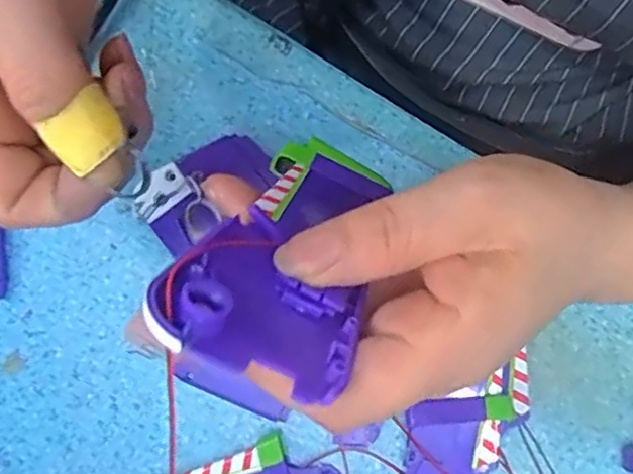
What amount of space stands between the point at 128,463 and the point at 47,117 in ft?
0.557

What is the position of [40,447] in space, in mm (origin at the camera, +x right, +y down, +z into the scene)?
(-120, 92, 289)

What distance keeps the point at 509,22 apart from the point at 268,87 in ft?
0.409

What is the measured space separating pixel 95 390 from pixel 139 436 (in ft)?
0.093

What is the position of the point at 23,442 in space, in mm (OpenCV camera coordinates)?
(-127, 89, 290)

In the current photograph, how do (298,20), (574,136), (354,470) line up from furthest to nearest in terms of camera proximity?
1. (298,20)
2. (574,136)
3. (354,470)

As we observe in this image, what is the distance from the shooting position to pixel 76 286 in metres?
0.301

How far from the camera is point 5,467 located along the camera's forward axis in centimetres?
28.8

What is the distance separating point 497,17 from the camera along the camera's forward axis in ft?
1.045

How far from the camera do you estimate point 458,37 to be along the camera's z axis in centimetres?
33.2

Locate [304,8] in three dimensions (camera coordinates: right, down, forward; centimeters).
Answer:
(-0.8, -16.4, 46.4)

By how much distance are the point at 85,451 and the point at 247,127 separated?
16.3 centimetres

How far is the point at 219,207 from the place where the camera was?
0.673ft

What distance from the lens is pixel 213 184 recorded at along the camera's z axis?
20.6 centimetres

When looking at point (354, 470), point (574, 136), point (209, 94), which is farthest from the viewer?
point (574, 136)

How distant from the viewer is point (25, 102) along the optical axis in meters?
0.177

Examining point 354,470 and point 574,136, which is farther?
point 574,136

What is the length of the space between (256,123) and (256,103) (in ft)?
0.034

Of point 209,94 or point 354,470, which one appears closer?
point 354,470

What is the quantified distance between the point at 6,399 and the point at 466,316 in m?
0.221

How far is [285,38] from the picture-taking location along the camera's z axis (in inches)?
12.55

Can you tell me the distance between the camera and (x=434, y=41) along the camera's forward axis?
1.113 feet

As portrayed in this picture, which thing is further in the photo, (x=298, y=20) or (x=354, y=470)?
(x=298, y=20)
